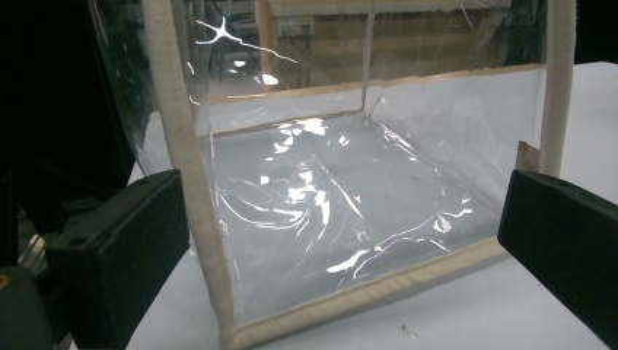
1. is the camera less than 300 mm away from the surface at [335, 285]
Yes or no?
yes
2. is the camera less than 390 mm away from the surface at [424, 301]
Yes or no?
yes
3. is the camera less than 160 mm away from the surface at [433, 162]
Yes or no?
no
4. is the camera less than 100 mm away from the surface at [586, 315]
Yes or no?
yes
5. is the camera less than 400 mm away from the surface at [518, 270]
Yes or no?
yes
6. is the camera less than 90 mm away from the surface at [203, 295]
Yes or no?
no
